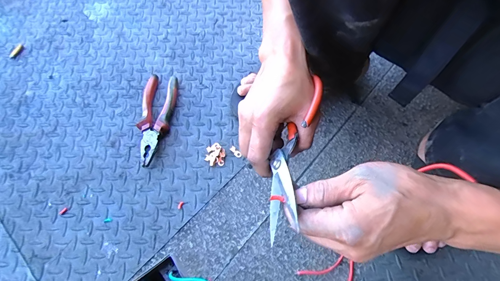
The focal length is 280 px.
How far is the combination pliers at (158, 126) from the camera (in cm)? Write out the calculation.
Edge pixels: (158, 79), (141, 164)
True span parallel to the image plane: about 16.6 cm
Span in the image = sqrt((158 - 141)^2 + (164 - 79)^2) = 87 px
Distance from the camera = focal length * true span / span in the image = 280 * 16.6 / 87 = 53.4 cm
